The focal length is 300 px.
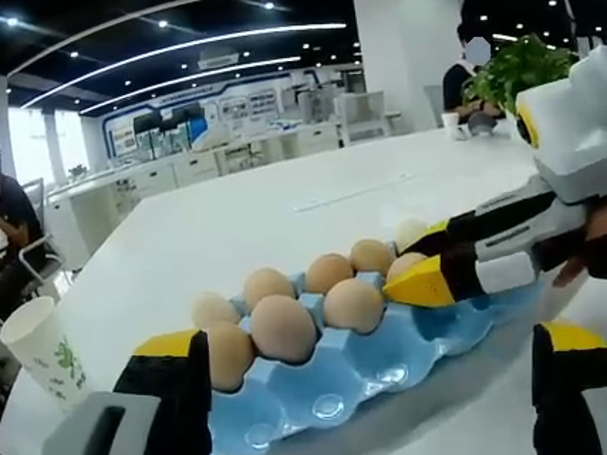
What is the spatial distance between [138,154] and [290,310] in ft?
20.114

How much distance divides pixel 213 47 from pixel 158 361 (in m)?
6.477

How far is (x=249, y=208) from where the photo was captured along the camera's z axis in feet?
1.984

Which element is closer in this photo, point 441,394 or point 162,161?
point 441,394

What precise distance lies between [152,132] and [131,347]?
592.4 centimetres

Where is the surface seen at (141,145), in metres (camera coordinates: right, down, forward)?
(-3.257, -1.445, 5.146)

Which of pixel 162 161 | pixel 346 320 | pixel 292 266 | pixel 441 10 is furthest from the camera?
pixel 441 10

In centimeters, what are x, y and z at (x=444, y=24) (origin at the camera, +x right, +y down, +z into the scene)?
(167.4, -254.7, 284.7)

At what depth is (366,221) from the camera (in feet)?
1.408

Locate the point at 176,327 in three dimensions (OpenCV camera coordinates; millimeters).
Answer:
(-132, 103, 278)

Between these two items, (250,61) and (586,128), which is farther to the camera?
(250,61)

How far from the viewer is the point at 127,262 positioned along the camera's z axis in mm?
462

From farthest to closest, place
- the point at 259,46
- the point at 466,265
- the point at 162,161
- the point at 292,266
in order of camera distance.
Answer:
the point at 259,46, the point at 162,161, the point at 292,266, the point at 466,265

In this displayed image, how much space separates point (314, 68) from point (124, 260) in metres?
6.175

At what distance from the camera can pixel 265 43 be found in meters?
5.272

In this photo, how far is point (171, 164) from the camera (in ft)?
8.000

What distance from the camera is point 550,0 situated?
2626 mm

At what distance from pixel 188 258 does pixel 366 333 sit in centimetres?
33.8

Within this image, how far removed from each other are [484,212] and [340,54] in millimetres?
6326

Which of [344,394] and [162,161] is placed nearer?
[344,394]

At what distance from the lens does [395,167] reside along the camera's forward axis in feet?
2.233

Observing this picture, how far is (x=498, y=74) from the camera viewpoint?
25.55 inches

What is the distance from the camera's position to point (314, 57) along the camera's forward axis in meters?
5.522
